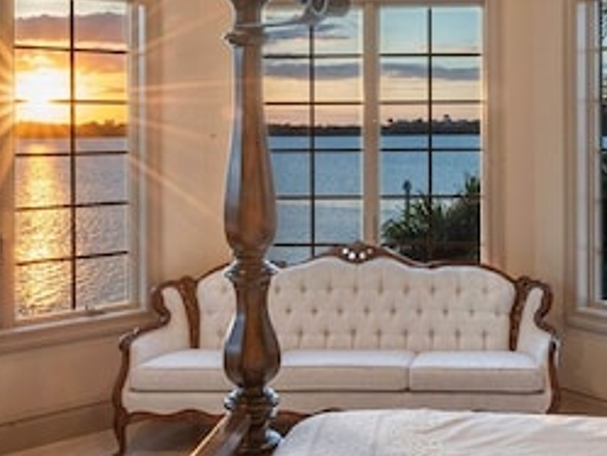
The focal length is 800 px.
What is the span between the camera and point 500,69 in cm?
432

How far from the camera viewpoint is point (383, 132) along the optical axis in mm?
4647

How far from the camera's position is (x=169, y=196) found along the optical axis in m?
4.69

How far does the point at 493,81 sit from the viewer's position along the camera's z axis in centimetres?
433

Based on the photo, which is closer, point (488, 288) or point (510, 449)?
point (510, 449)

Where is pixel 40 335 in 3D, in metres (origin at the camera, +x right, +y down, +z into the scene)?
(-1.30, 0.52, 4.49)

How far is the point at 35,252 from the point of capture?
456 centimetres

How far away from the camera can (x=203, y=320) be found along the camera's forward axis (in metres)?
4.55

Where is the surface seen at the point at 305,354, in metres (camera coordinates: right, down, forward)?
(0.03, 0.63, 4.21)

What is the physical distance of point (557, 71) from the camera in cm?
416

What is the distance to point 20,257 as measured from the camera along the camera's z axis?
4.52 metres

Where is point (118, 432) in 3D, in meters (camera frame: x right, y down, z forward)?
(-0.85, 0.96, 4.21)

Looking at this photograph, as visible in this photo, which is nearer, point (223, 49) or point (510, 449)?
point (510, 449)

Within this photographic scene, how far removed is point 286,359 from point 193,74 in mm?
1698

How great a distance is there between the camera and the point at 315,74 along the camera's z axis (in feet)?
15.6

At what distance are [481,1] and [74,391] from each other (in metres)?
3.02

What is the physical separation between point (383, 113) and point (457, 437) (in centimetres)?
291

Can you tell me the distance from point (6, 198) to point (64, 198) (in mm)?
285

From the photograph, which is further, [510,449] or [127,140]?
[127,140]

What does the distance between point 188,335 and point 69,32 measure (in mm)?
1746

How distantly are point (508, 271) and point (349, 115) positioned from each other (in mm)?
1293
